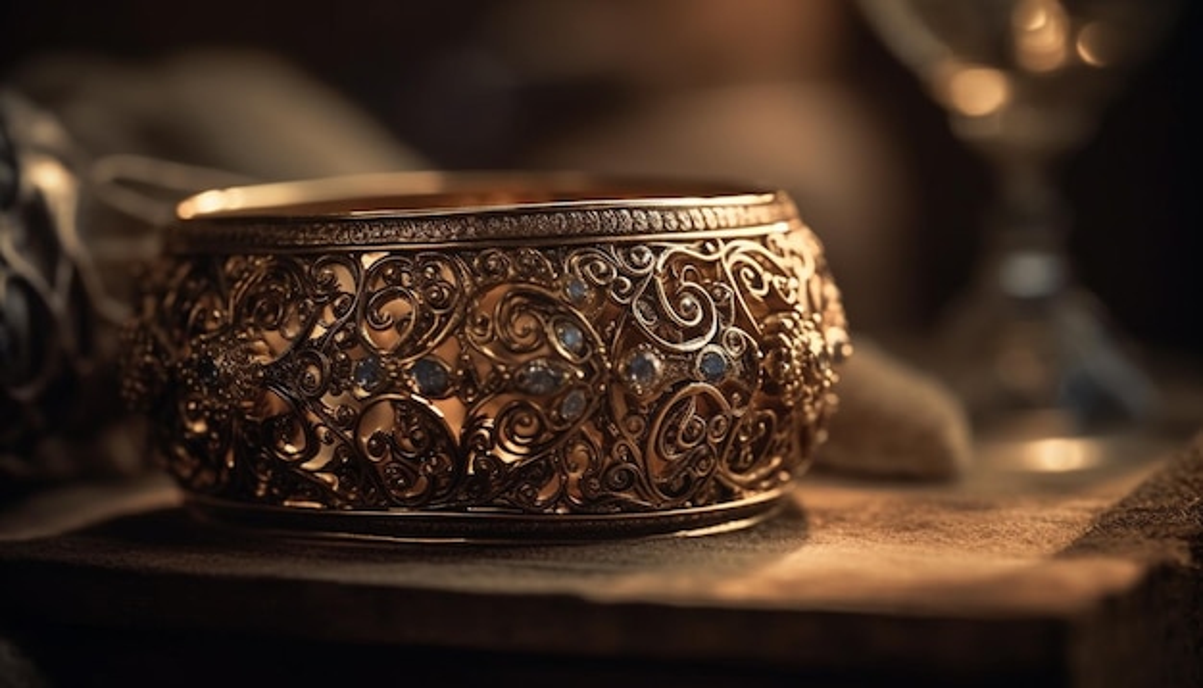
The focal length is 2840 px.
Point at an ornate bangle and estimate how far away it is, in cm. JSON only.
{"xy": [489, 358], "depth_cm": 27.1}
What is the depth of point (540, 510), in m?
0.275
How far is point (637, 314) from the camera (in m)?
0.273
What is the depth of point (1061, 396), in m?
0.371
